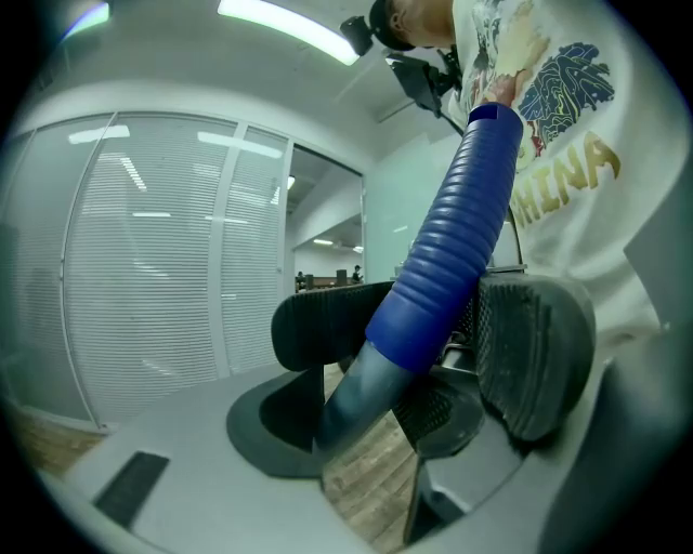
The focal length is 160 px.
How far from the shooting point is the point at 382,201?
1.609 meters

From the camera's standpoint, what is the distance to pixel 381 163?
1585 mm

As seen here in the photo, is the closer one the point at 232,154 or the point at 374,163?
the point at 232,154

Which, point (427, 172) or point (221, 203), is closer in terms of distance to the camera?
point (221, 203)

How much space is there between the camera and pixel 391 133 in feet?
6.290

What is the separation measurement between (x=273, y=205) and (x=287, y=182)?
0.257 meters

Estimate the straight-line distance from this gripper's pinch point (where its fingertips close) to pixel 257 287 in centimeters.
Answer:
120.2

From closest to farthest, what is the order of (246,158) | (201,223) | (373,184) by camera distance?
(201,223) → (246,158) → (373,184)

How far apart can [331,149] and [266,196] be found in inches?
37.42

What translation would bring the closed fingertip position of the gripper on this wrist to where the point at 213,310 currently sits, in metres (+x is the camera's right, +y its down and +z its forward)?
(-0.920, 0.169, 0.790)

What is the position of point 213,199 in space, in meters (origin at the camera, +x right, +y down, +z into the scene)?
(-0.962, -0.547, 0.895)

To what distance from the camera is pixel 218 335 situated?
0.904 m

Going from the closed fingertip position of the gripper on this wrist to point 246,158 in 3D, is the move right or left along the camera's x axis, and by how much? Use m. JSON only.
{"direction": "left", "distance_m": 0.838}

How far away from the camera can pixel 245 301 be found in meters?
1.038

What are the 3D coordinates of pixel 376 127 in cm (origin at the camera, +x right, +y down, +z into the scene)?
(41.5, -240.0, 205.9)

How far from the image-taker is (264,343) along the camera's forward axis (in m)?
1.098

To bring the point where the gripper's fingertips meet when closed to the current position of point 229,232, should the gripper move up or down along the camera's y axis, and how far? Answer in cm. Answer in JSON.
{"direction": "up", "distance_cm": 36.8}

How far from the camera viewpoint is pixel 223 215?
3.097ft

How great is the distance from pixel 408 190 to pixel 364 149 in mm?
1059

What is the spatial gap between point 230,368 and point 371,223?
1.845 metres

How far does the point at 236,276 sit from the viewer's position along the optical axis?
3.308 feet

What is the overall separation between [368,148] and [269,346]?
256.6 centimetres

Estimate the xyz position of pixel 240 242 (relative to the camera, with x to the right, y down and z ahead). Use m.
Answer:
(-0.779, -0.243, 1.029)

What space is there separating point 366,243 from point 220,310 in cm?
150.8

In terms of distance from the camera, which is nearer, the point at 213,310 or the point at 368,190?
the point at 213,310

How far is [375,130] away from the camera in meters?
2.028

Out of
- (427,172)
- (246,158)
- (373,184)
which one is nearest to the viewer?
(246,158)
